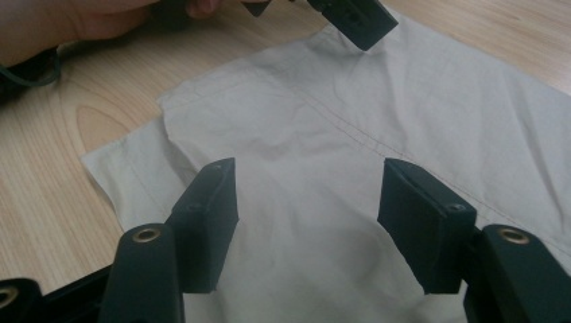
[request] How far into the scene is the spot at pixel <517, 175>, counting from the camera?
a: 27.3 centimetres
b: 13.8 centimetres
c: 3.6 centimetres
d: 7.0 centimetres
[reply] b
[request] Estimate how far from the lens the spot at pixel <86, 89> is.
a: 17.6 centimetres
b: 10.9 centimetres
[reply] a
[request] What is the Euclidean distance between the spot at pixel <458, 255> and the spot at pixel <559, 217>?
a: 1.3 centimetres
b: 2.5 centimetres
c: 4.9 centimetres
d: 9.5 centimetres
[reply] d
